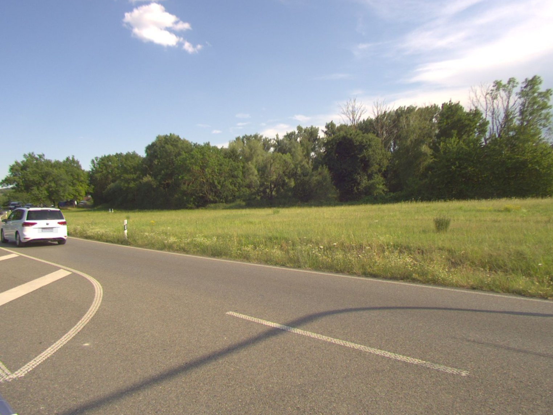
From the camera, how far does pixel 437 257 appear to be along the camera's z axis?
8620 millimetres

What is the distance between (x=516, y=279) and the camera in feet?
23.4

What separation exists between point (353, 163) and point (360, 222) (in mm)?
45001

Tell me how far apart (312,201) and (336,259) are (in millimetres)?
48050

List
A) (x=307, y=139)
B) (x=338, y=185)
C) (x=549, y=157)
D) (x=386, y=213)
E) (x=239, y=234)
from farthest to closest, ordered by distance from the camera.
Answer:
(x=307, y=139), (x=338, y=185), (x=549, y=157), (x=386, y=213), (x=239, y=234)

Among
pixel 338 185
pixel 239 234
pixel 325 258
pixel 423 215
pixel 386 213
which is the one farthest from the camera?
pixel 338 185

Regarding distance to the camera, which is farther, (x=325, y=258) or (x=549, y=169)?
(x=549, y=169)

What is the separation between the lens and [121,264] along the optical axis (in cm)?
1036

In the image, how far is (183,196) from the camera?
253ft

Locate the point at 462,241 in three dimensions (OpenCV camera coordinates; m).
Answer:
(4.84, 0.86, 9.54)

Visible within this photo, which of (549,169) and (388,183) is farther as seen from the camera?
(388,183)

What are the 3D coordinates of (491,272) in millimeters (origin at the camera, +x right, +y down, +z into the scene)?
(4160, 1226, 7145)

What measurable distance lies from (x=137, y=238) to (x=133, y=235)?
44cm

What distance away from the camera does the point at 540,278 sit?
7.15 m

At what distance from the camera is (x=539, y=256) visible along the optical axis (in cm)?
773

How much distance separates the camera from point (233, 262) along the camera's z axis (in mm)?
10737

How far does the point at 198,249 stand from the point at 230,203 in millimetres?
63540

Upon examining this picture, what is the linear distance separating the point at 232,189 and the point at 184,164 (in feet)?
38.9

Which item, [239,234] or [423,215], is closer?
[239,234]

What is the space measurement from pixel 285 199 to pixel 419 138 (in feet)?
90.5

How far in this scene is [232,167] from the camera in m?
78.7

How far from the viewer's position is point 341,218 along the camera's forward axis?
17.7 m

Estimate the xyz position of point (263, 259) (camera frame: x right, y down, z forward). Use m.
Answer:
(-0.39, 1.52, 10.84)
